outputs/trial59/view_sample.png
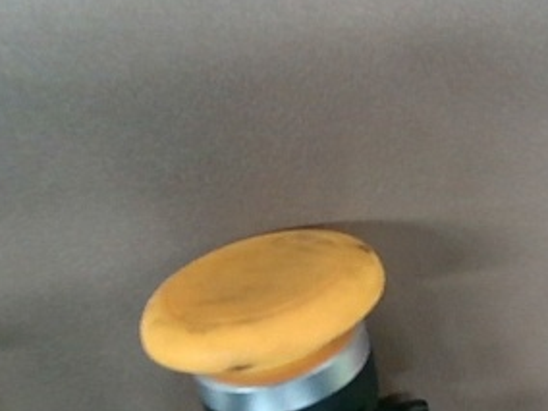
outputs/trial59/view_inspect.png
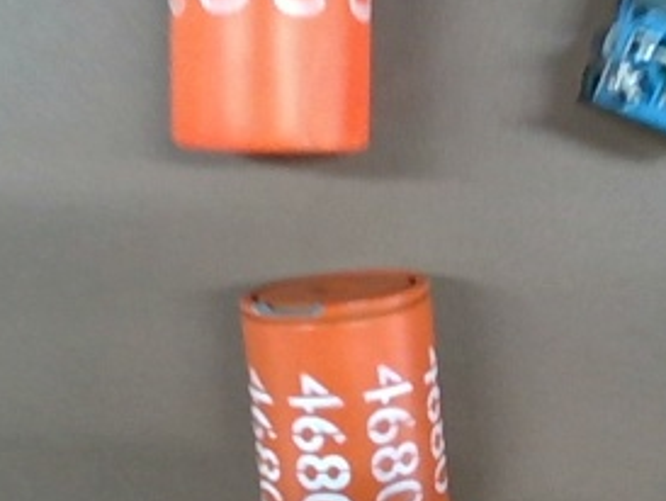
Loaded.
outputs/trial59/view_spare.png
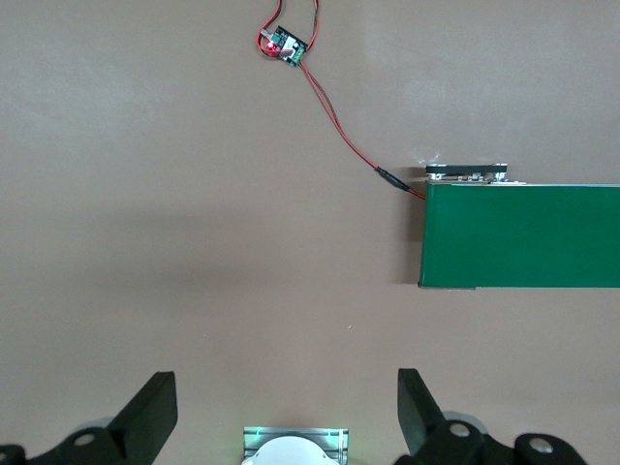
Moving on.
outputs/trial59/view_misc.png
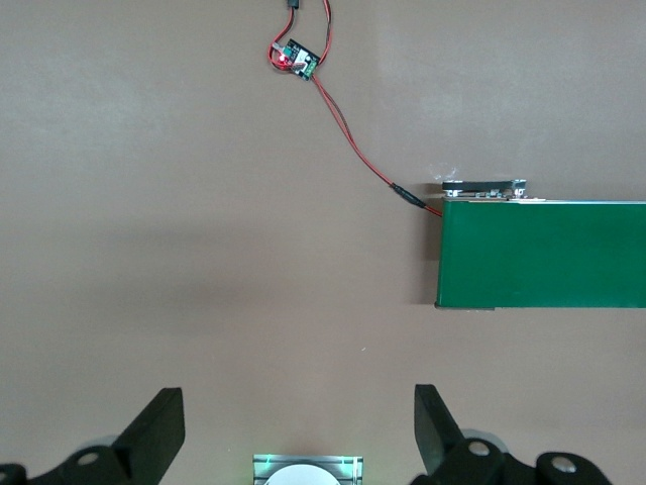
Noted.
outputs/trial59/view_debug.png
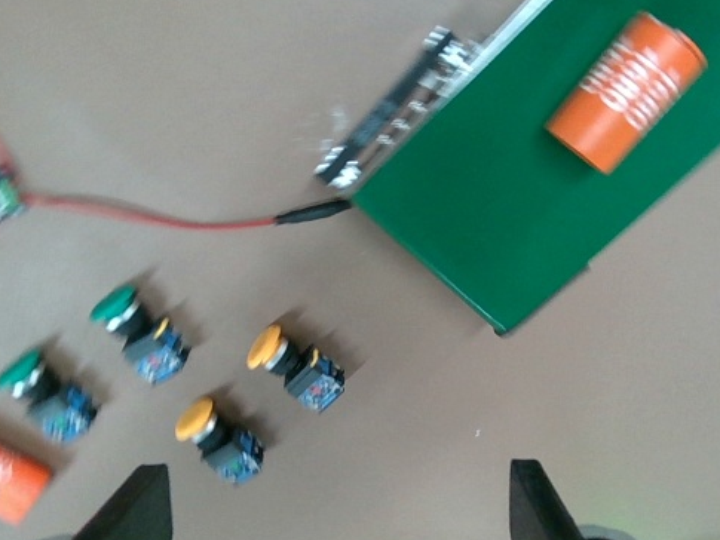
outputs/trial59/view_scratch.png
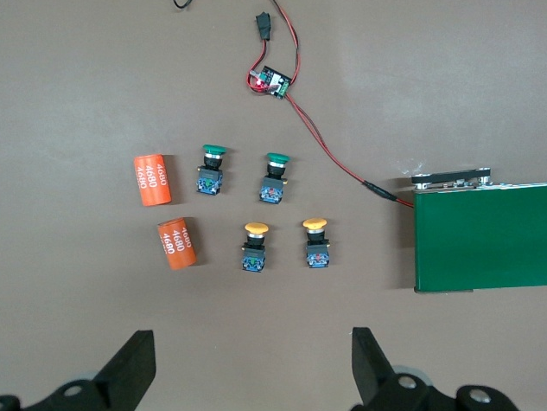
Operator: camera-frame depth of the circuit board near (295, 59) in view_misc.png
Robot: 0.532m
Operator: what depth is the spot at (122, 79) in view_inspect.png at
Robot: 0.244m
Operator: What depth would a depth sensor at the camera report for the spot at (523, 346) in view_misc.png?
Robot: 0.637m
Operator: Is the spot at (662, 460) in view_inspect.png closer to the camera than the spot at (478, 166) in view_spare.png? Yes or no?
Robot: yes
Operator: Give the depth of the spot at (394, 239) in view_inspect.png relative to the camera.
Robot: 0.244m
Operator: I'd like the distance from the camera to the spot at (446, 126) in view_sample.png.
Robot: 0.127m
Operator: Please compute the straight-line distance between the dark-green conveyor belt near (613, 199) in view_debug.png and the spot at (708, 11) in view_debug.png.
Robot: 0.120m
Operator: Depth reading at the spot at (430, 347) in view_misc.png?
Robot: 0.640m
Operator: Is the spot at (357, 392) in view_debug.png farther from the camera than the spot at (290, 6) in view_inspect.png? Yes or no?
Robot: yes
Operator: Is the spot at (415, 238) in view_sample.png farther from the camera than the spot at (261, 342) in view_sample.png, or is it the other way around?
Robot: the spot at (415, 238) in view_sample.png
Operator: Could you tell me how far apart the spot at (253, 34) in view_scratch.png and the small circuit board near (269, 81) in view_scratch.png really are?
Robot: 0.080m
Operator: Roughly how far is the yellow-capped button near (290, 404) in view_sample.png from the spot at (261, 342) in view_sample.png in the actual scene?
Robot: 0.012m
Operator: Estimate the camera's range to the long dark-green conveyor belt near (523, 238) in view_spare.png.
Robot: 0.525m
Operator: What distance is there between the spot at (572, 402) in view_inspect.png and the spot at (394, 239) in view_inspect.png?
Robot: 0.063m
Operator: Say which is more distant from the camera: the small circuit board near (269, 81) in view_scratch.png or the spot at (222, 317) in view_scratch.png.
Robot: the spot at (222, 317) in view_scratch.png
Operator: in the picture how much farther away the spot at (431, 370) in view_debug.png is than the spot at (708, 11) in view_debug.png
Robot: 0.184m
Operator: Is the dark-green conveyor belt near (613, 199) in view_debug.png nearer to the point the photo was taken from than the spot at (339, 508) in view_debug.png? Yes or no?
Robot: yes
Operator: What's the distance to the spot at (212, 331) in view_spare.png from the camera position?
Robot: 0.649m
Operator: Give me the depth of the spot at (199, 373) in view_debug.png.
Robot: 0.507m
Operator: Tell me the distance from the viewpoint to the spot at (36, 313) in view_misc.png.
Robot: 0.635m
